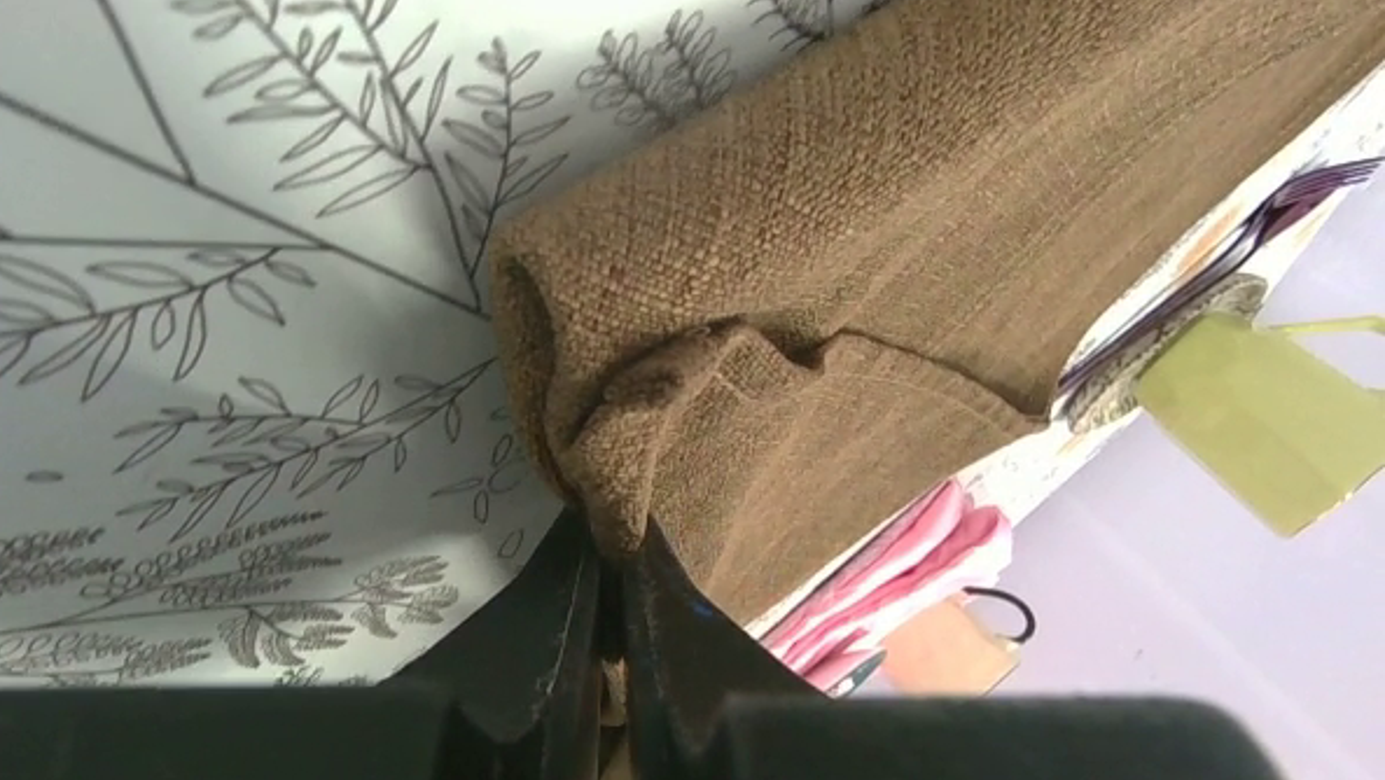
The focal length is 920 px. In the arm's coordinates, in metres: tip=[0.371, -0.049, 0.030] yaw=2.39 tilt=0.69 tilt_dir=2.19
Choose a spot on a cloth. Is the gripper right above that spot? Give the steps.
Cloth: at (811, 353)
Where the gripper would land: (562, 471)
Error right in the image ~ 0.047 m
Error up in the image ~ 0.005 m
Image right, in the arm's axes = (cos(yaw), sin(yaw)) = (cos(2.39), sin(2.39)) = (-0.731, 0.683)
Image up, in the arm's axes = (-sin(yaw), cos(yaw)) = (-0.683, -0.731)
Move = error right * image right + error up * image up = 0.047 * (-0.731, 0.683) + 0.005 * (-0.683, -0.731) = (-0.038, 0.028) m
New position = tip + move = (0.371, -0.049) + (-0.038, 0.028) = (0.333, -0.021) m
Length of the move = sqrt((-0.038)**2 + 0.028**2) = 0.047 m
Lined up (within 0.02 m)? 0.047 >= 0.02, so no
